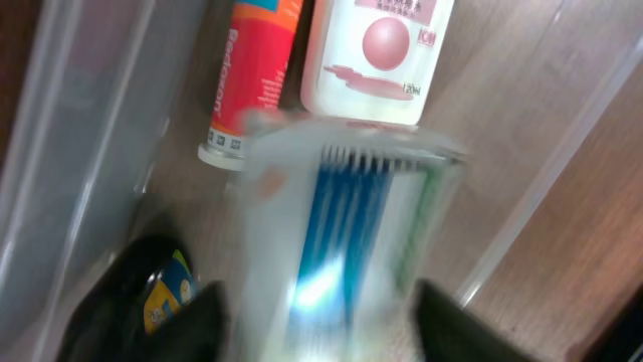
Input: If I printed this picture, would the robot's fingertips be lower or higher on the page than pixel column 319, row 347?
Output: Higher.
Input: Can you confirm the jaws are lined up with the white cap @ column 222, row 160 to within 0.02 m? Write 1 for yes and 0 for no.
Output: 0
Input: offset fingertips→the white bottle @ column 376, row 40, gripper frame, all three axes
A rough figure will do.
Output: 0.02 m to the right / 0.07 m up / 0.08 m forward.
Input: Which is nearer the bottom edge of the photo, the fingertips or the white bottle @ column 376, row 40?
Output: The fingertips.
